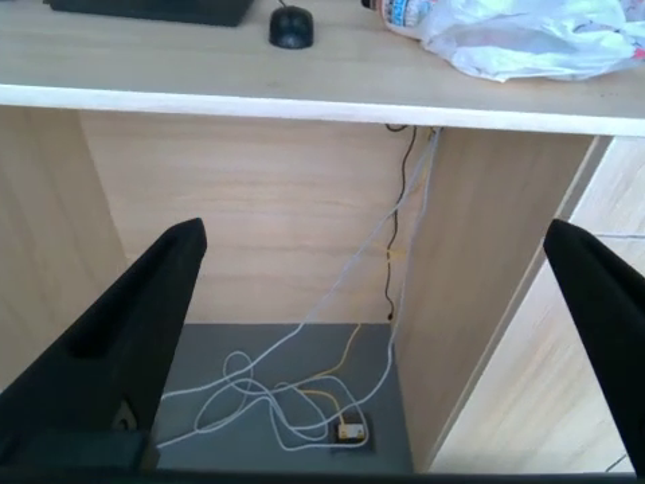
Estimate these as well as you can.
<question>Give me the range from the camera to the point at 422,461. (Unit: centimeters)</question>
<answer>98.8 centimeters</answer>
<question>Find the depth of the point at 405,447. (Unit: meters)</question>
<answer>1.079 meters</answer>
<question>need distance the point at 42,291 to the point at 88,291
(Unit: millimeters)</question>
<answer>153 millimeters</answer>
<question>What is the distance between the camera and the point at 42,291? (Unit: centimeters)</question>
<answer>78.6 centimeters</answer>
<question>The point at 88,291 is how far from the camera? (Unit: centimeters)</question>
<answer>93.8 centimeters</answer>
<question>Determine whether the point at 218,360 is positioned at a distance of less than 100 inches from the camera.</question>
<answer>yes</answer>
